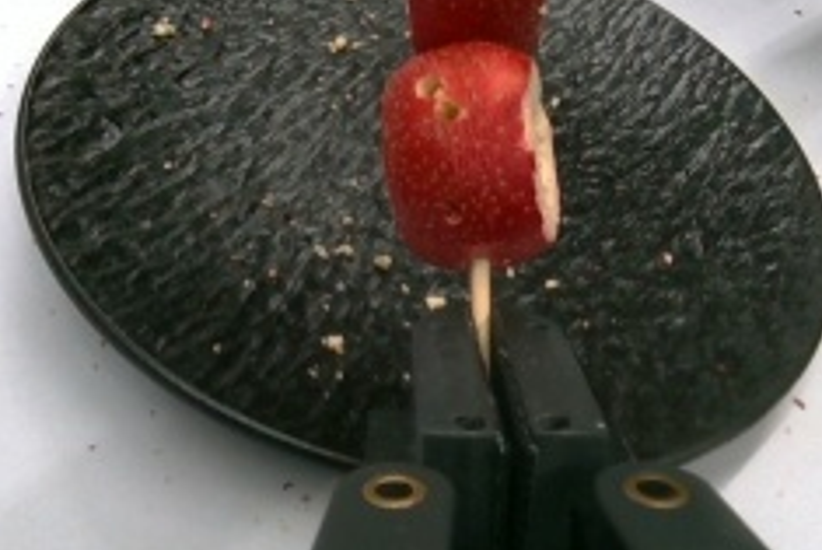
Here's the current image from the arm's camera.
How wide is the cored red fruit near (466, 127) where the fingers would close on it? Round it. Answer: My estimate is 2cm.
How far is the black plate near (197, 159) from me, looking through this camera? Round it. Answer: Close to 19cm.
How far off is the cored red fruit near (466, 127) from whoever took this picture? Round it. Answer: Roughly 9cm from the viewpoint.
